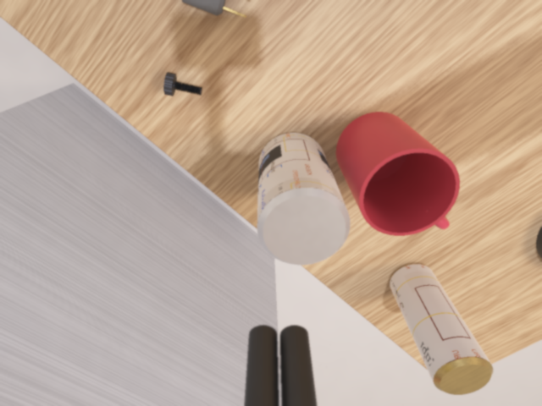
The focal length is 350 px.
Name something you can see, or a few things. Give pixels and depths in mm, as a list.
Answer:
- can (299, 202): 229 mm
- bolt (179, 85): 296 mm
- mug (402, 180): 332 mm

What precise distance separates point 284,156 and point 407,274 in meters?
0.23

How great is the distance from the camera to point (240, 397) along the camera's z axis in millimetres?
697

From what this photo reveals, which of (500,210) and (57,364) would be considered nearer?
(500,210)

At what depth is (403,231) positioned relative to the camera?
0.28 meters

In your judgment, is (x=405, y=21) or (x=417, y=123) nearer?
(x=405, y=21)

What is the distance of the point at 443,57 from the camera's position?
0.30 meters

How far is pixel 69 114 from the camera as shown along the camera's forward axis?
2.843 feet

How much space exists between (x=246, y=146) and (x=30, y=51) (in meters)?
0.93

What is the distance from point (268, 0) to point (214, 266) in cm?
73.8

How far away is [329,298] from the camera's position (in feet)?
4.62

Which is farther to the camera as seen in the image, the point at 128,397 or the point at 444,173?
the point at 128,397

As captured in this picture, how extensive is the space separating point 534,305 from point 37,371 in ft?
2.19

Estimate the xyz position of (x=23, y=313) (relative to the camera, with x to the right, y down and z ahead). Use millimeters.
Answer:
(-355, 159, 495)

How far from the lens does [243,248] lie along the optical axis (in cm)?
109.8

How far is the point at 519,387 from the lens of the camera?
1.74 metres

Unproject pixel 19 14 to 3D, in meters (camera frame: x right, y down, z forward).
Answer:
(-0.202, -0.152, 0.278)

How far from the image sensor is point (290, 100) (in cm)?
31.6
